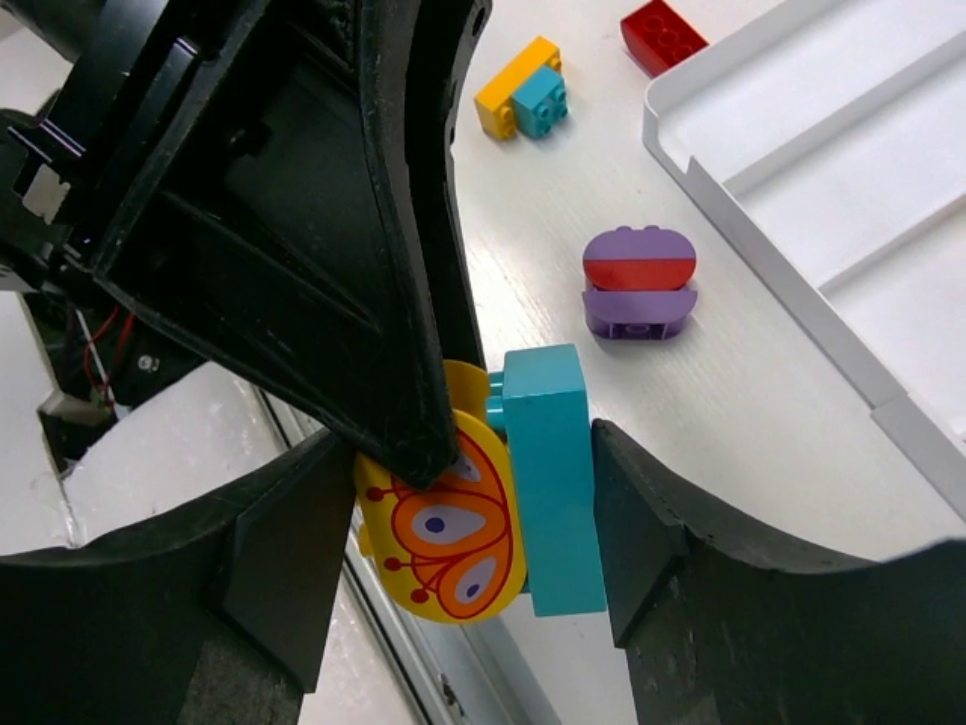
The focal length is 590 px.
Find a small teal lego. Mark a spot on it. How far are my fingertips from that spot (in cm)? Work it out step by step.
Where the fingertips would meet: pixel (472, 434), depth ≈ 14.9 cm
Small teal lego: pixel (538, 396), depth ≈ 13.2 cm
Forward = object depth − fingertip depth = 13.2 − 14.9 = -1.7 cm
Right of the fingertips ≈ 1.5 cm
Down from the fingertips ≈ -1.1 cm
Total distance = √(forward² + right² + down²) = √((-1.7)² + 1.5² + (-1.1)²) = 2.5 cm
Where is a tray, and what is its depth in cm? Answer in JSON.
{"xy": [812, 132], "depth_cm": 35.6}
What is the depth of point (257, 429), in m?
0.377
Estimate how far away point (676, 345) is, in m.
0.349
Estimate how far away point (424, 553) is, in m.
0.141
